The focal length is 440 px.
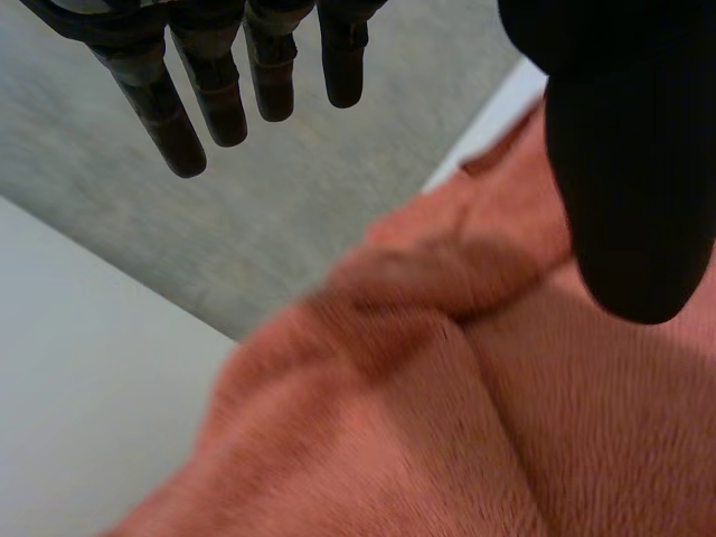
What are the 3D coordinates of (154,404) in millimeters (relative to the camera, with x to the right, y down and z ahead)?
(-169, 110, 361)

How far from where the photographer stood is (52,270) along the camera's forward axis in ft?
1.364

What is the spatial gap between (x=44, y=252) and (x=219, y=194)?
0.182 m

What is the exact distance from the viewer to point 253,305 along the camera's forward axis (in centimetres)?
54.2

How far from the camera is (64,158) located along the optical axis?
18.21 inches

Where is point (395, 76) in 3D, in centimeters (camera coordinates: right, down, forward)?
(4.3, -23.0, 51.4)

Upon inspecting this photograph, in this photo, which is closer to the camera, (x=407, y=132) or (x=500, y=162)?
(x=500, y=162)

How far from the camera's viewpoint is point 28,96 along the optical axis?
0.444m

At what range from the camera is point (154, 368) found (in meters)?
0.398

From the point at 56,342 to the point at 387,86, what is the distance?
0.425 metres

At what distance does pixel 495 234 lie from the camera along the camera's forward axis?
0.214m

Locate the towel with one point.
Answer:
(425, 425)

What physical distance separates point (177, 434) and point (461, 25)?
20.77 inches

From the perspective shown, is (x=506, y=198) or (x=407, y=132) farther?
(x=407, y=132)

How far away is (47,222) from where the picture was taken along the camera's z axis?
47.2 centimetres

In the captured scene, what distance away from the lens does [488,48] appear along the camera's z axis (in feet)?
1.737

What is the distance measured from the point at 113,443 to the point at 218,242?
0.263 metres

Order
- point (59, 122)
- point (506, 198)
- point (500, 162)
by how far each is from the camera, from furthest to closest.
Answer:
1. point (59, 122)
2. point (500, 162)
3. point (506, 198)
